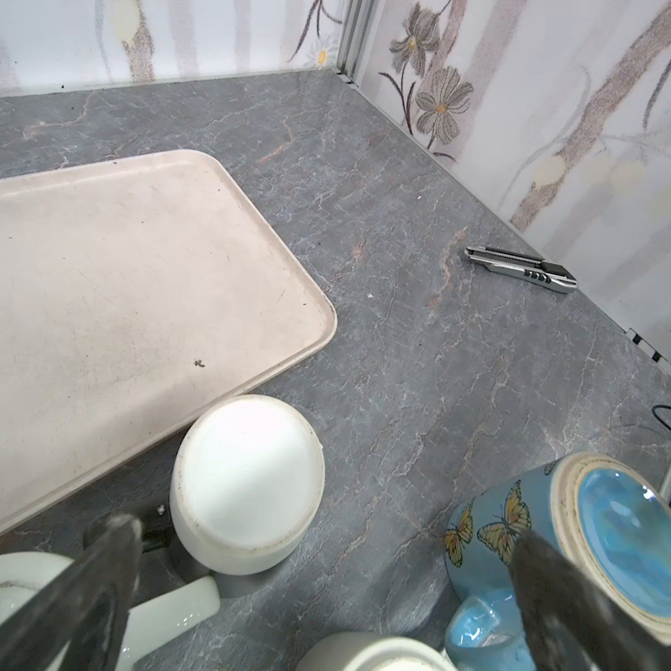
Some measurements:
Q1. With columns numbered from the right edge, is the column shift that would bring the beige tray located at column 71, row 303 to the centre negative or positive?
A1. negative

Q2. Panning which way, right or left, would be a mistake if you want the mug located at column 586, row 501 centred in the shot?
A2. left

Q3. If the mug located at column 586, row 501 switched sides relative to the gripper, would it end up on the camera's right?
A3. no

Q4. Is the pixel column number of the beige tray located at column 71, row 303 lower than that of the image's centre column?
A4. yes

